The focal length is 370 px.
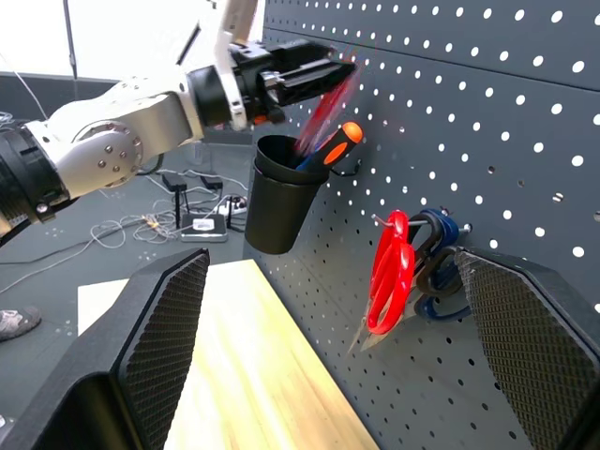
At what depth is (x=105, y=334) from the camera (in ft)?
0.208

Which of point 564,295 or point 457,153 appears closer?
point 564,295

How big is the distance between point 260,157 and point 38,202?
18.4cm

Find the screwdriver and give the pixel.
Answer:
(323, 107)

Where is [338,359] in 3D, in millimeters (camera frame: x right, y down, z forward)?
(54, 168, 460)

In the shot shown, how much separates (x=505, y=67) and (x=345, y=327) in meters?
0.312

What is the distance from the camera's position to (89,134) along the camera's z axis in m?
0.259

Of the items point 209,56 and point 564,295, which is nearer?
point 564,295

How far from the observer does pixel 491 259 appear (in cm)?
9.0

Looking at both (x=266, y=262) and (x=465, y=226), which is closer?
(x=465, y=226)

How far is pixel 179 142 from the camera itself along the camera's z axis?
300 mm

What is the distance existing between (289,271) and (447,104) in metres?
0.355

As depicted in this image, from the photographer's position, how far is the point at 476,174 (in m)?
0.254

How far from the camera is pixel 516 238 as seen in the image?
0.234 m

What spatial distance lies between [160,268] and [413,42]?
29.4 cm

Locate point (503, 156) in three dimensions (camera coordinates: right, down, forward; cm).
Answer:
(13.3, -4.4, 23.5)

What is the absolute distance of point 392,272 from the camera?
0.762 feet

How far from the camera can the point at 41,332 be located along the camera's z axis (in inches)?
48.47
